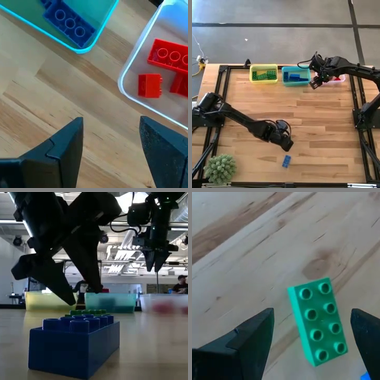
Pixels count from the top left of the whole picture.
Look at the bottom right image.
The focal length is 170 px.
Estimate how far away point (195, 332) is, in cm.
12.0
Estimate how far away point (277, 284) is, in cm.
14.1
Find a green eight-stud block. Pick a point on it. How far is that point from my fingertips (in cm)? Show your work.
Where the fingertips would meet: at (315, 317), depth ≈ 11.0 cm
Green eight-stud block: at (319, 321), depth ≈ 12.9 cm
Forward = object depth - fingertip depth = 12.9 - 11.0 = 1.9 cm
Right of the fingertips ≈ 0.5 cm
Down from the fingertips ≈ 0.7 cm
Total distance = √(forward² + right² + down²) = √(1.9² + 0.5² + 0.7²) = 2.1 cm
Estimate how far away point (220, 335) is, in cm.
12.5
